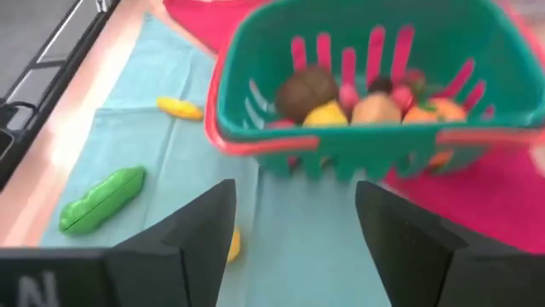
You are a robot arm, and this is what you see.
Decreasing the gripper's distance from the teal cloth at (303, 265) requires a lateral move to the right.
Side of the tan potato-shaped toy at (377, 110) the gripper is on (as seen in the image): left
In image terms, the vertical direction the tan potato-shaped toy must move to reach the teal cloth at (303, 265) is down.
